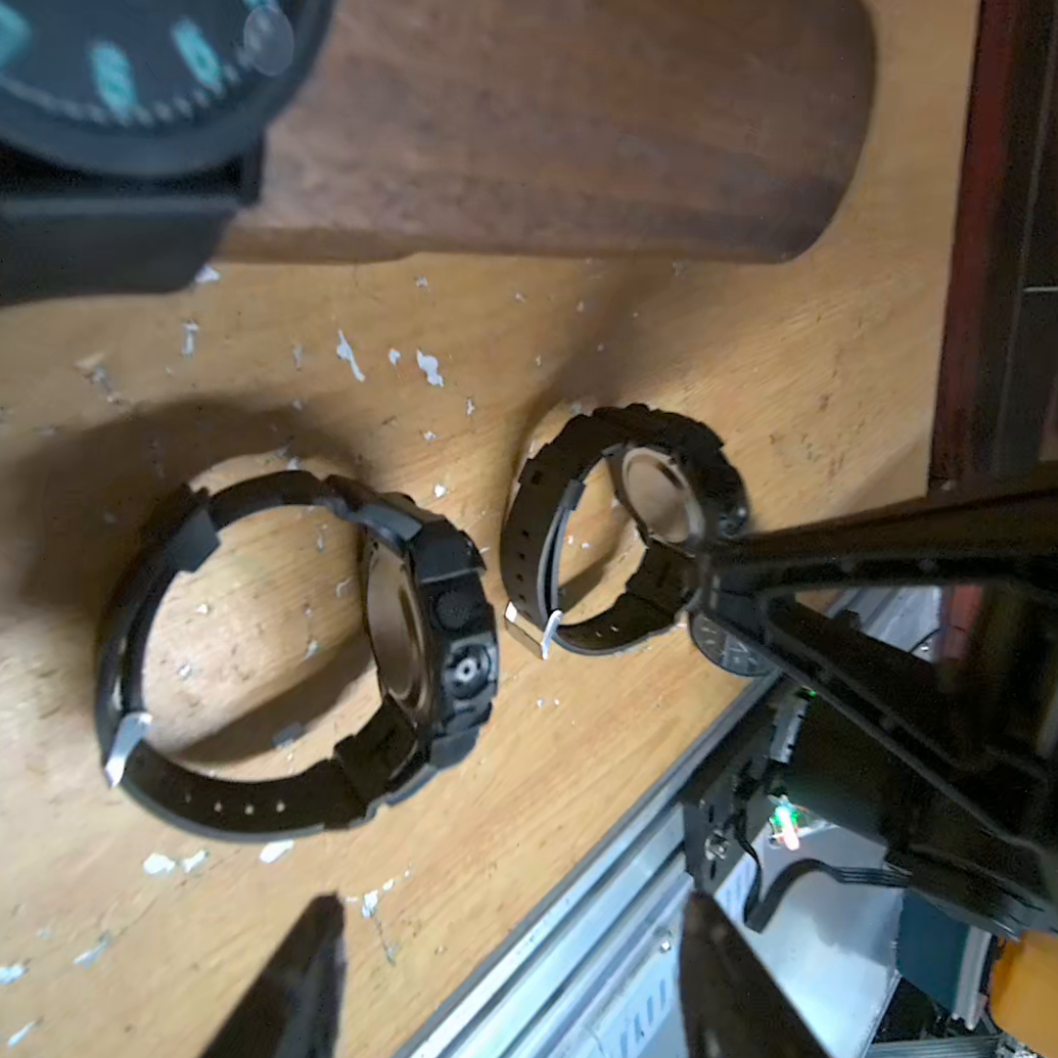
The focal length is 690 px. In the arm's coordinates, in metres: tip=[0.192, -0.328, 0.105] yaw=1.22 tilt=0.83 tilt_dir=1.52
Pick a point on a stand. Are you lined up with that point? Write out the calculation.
Stand: pixel (553, 107)
Going straight down, the gripper lands at: (199, 696)
Gap right in the image ≈ 0.021 m
Gap up in the image ≈ 0.102 m
Image right, in the arm's axes = (cos(yaw), sin(yaw)) = (cos(1.22), sin(1.22)) = (0.344, 0.939)
Image up, in the arm's axes = (-sin(yaw), cos(yaw)) = (-0.939, 0.344)
Move = gap right * image right + gap up * image up = 0.021 * (0.344, 0.939) + 0.102 * (-0.939, 0.344) = (-0.089, 0.055) m
Goal = tip + move = (0.192, -0.328) + (-0.089, 0.055) = (0.103, -0.273) m
Distance to move = sqrt((-0.089)^2 + 0.055^2) = 0.105 m
Lined up (within 0.02 m)? 0.105 >= 0.02, so no
